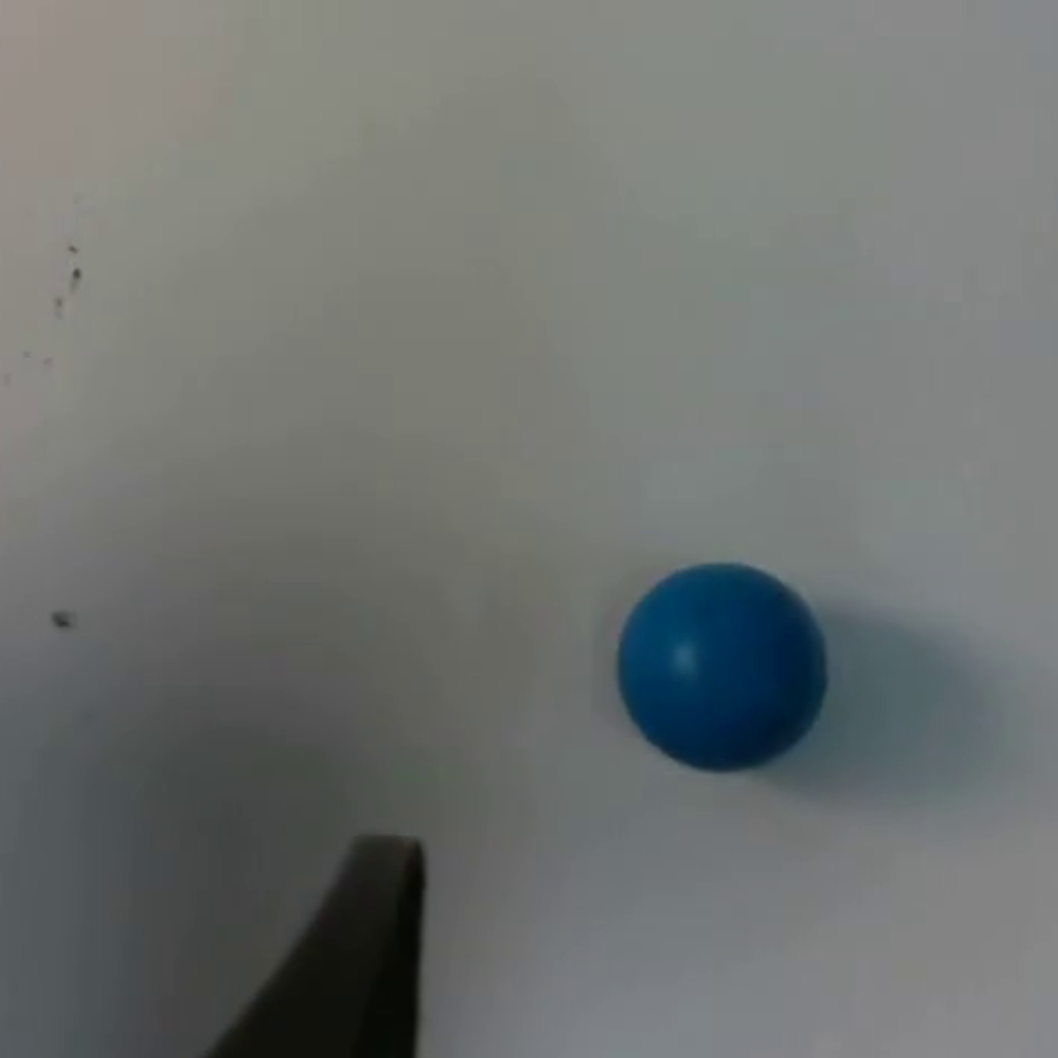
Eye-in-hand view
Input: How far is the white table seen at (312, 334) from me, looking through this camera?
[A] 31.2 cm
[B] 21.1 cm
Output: [A] 31.2 cm
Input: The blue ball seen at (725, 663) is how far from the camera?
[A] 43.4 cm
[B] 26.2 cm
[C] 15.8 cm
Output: [B] 26.2 cm
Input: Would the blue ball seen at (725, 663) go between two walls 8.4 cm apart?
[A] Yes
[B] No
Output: [A] Yes
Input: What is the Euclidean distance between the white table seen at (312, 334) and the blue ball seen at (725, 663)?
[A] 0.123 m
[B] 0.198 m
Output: [A] 0.123 m
